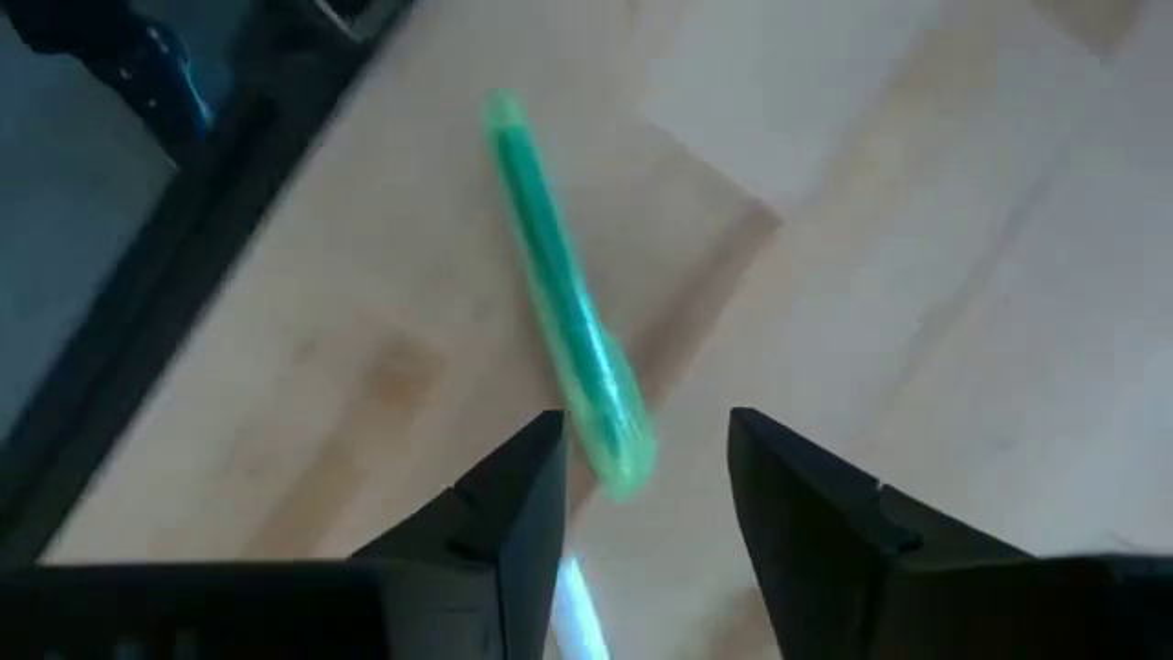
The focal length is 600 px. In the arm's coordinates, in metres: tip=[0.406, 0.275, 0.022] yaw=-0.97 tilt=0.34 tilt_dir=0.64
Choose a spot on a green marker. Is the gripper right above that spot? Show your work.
Green marker: at (596, 378)
Going straight down, the gripper lands at: (646, 412)
Error right in the image ~ -0.011 m
Error up in the image ~ 0.007 m
Image right, in the arm's axes = (cos(yaw), sin(yaw)) = (cos(-0.97), sin(-0.97)) = (0.565, -0.825)
Image up, in the arm's axes = (-sin(yaw), cos(yaw)) = (0.825, 0.565)
Move = error right * image right + error up * image up = -0.011 * (0.565, -0.825) + 0.007 * (0.825, 0.565) = (0.000, 0.013) m
Target = tip + move = (0.406, 0.275) + (0.000, 0.013) = (0.406, 0.288) m
Length of the move = sqrt(0.000**2 + 0.013**2) = 0.013 m
Lined up (within 0.02 m)? 0.013 < 0.02, so yes
